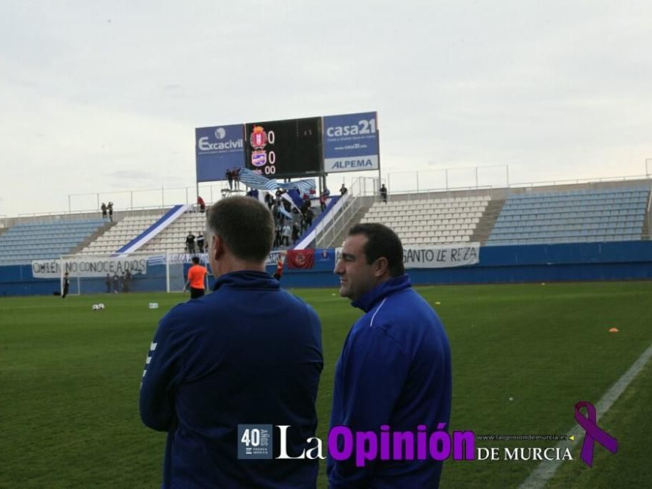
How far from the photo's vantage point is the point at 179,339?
277 centimetres

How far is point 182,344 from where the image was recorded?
2768 millimetres

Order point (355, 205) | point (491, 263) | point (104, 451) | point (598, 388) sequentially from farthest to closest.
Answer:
point (355, 205) > point (491, 263) > point (598, 388) > point (104, 451)

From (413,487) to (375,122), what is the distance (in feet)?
155

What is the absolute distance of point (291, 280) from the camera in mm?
45811

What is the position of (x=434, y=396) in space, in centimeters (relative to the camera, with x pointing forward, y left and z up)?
(330, -41, -58)

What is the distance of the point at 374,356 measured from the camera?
123 inches

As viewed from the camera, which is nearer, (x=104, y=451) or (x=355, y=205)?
(x=104, y=451)

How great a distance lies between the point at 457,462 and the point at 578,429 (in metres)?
1.41

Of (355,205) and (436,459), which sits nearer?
(436,459)

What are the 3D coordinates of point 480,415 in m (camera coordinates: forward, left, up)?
(8.07, -1.45, -1.60)

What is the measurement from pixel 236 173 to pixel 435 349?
158 ft

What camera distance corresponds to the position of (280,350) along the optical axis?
9.49 ft

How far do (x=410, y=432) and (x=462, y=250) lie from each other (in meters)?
40.9

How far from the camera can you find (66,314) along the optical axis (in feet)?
87.3

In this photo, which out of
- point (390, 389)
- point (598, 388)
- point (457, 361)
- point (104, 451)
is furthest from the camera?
point (457, 361)

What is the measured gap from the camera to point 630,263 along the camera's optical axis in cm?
4078

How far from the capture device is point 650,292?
28124mm

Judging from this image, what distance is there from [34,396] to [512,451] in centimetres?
586

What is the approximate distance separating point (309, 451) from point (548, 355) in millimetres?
10028

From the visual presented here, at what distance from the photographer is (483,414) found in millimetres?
8106

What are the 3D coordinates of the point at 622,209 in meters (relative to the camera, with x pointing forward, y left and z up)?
(46.07, -15.88, 1.87)

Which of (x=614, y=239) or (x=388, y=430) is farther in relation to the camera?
(x=614, y=239)
